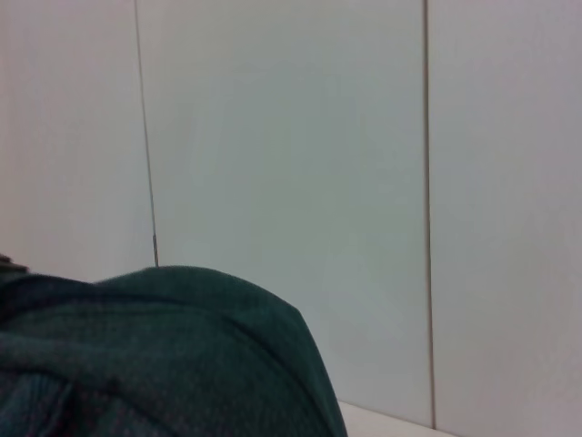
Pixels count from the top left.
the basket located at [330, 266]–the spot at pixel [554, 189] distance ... no basket in view
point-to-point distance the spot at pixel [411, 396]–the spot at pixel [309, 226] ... 0.171 m
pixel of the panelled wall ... [292, 163]
